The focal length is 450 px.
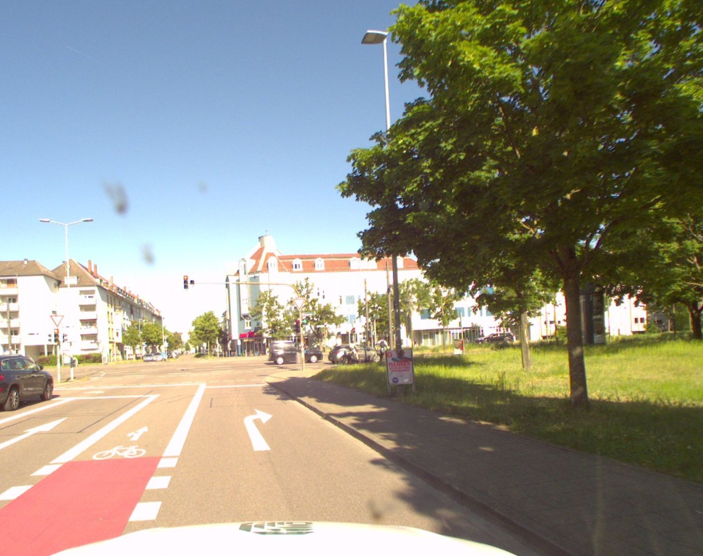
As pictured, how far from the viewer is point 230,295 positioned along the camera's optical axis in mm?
75515

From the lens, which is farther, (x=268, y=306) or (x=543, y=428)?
(x=268, y=306)

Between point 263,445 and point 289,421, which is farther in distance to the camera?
point 289,421

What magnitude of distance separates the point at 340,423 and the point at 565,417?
3.68m

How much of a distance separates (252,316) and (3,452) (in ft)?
202

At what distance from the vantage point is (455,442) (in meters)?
6.33

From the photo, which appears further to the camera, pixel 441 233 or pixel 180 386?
pixel 180 386

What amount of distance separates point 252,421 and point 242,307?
67.5 m

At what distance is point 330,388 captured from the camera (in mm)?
14291

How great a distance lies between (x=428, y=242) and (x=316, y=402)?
504 centimetres

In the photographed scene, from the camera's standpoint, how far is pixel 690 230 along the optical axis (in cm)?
2220

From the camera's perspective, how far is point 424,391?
39.0ft

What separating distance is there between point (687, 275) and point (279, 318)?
59.9m

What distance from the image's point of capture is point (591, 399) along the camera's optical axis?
9.74 m

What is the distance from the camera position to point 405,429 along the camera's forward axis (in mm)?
7278

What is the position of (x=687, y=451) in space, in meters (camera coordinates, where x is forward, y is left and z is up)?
(5.32, -3.51, -1.87)

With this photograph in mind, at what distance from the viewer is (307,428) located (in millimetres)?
8349

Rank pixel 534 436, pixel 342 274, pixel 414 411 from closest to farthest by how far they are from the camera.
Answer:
1. pixel 534 436
2. pixel 414 411
3. pixel 342 274

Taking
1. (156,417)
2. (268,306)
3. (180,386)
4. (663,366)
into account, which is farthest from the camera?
(268,306)

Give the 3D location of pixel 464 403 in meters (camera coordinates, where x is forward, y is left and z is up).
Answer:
(9.37, -2.21, -2.53)

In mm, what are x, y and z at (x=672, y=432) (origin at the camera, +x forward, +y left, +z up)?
(6335, -3994, -1992)

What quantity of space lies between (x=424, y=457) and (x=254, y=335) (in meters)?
70.5

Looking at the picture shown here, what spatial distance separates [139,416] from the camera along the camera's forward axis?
9.79 m
